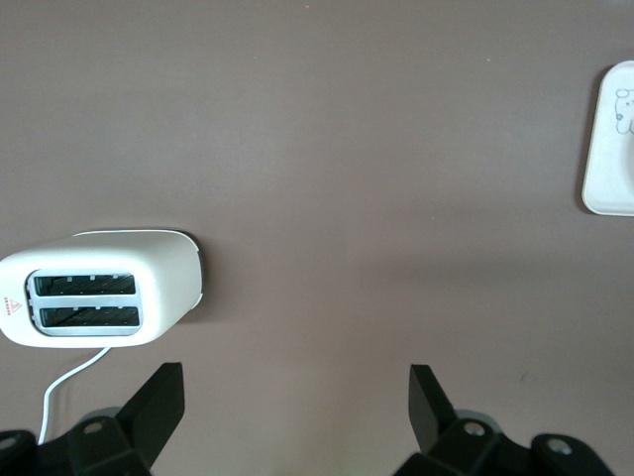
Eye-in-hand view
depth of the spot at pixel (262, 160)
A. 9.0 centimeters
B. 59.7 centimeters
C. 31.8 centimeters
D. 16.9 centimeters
B. 59.7 centimeters
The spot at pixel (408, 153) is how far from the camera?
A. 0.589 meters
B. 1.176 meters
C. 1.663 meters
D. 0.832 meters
A. 0.589 meters
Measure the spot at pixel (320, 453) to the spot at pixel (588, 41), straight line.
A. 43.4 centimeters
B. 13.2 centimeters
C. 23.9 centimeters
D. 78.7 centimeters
D. 78.7 centimeters
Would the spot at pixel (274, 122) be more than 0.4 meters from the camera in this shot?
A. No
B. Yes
B. Yes
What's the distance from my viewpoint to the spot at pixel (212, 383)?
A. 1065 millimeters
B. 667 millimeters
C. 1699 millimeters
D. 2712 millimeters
B. 667 millimeters
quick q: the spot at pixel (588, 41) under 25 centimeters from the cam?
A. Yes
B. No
B. No
